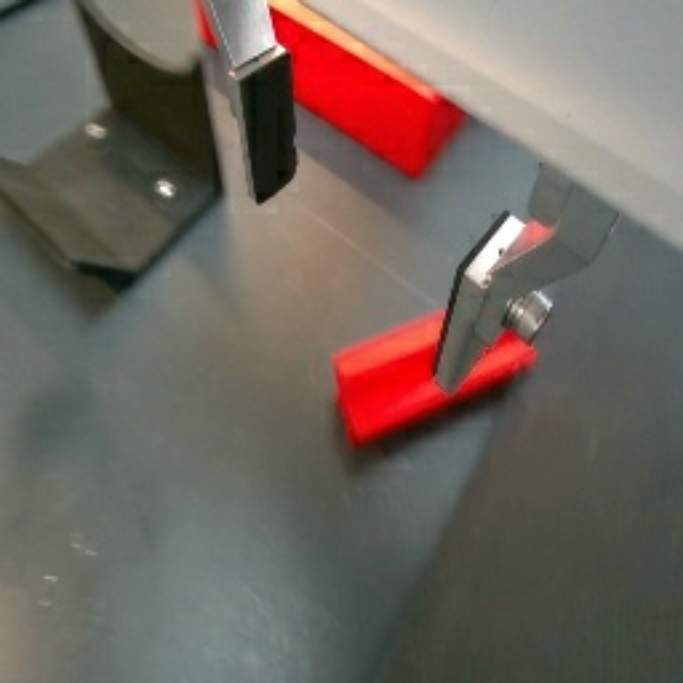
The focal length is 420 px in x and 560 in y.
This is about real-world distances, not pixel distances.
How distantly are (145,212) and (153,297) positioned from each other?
0.050m

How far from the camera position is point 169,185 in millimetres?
276

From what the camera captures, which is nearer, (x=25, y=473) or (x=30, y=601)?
(x=30, y=601)

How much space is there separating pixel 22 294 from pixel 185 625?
182 millimetres

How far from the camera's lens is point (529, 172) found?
0.309 meters

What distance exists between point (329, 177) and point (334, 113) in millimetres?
46

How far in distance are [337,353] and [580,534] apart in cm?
13.3

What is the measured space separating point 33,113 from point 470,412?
361 mm

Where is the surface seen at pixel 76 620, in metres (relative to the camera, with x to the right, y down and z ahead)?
(-0.110, 0.090, 0.176)

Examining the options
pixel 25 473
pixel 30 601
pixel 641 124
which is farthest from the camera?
pixel 25 473

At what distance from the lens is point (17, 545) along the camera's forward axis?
18.8cm

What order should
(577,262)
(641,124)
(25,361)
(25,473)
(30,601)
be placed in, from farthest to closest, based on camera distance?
1. (25,361)
2. (25,473)
3. (30,601)
4. (577,262)
5. (641,124)

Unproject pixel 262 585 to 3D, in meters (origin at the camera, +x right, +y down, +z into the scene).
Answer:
(-0.032, 0.082, 0.184)

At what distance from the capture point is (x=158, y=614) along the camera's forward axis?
178 millimetres

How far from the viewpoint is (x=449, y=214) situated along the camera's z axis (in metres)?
0.287

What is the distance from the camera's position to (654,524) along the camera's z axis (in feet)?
0.590

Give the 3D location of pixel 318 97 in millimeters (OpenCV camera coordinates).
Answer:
(-12, -141, 320)

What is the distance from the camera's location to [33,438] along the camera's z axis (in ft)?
0.690

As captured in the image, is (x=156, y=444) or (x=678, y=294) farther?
(x=678, y=294)

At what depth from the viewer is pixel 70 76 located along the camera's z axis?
1.129 feet

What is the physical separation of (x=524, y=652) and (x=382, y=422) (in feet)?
0.287

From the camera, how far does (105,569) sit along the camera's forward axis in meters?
0.185

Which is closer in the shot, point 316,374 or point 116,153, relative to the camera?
point 316,374
